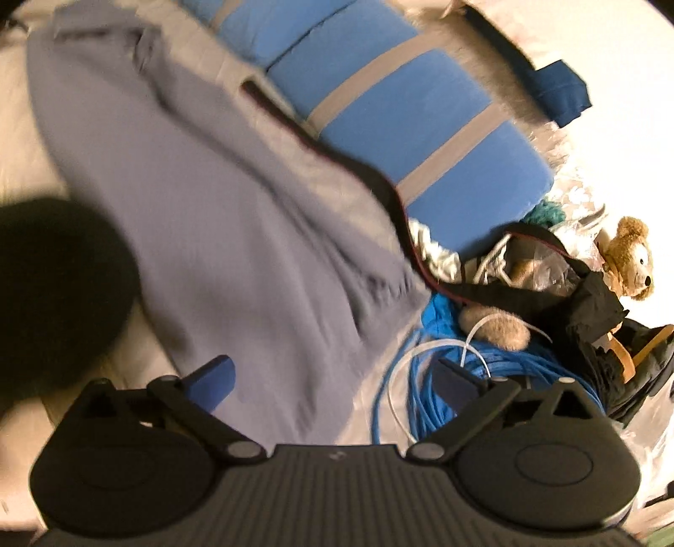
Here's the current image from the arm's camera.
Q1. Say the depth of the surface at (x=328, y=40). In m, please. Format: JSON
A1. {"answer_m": 0.49}

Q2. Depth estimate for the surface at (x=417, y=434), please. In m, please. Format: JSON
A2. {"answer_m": 0.31}

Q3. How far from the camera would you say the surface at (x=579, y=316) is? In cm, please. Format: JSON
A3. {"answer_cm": 39}

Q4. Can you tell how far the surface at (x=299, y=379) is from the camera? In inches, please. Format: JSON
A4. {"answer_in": 9}

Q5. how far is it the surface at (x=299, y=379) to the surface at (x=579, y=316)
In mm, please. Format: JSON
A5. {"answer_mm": 458}

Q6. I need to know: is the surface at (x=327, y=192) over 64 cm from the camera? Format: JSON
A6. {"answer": false}

